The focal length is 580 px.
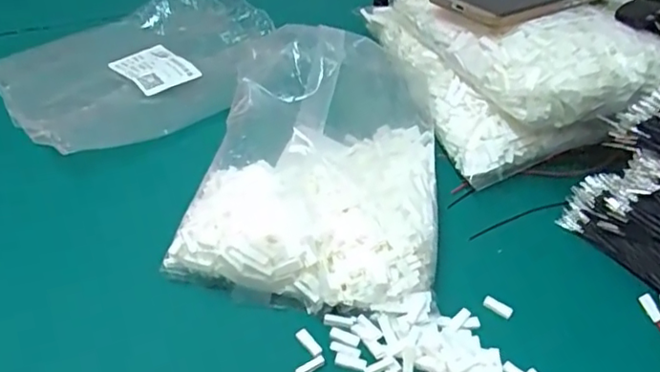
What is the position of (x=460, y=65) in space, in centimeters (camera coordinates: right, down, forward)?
(11.2, -10.3, 50.2)

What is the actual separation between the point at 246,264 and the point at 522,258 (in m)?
0.210

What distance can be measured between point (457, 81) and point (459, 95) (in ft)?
0.042

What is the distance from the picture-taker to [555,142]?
1.627 ft

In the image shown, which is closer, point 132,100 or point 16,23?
point 132,100

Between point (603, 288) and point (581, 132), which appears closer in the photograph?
point (603, 288)

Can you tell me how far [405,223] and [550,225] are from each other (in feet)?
0.471

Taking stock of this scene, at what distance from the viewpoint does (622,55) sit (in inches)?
18.56

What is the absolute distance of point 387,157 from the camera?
469 millimetres

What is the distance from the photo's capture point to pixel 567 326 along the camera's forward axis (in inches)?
15.70

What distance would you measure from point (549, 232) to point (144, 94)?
1.222ft

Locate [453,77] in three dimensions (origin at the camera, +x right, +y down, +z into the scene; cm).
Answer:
(10.8, -9.5, 51.4)

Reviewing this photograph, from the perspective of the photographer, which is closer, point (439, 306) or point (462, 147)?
point (439, 306)

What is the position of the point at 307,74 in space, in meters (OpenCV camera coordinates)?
(-0.017, -0.085, 0.442)

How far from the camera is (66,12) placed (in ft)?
2.735

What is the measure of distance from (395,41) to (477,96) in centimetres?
12.5

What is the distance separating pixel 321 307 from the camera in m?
0.382

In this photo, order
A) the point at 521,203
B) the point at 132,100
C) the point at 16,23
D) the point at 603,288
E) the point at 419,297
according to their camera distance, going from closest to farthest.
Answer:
1. the point at 419,297
2. the point at 603,288
3. the point at 521,203
4. the point at 132,100
5. the point at 16,23

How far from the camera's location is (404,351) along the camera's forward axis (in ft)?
1.193

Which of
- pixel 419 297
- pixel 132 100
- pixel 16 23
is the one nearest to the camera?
pixel 419 297

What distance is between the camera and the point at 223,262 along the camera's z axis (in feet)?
1.238

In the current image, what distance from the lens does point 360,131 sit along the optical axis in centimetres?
51.0

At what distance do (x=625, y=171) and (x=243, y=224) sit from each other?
0.283m
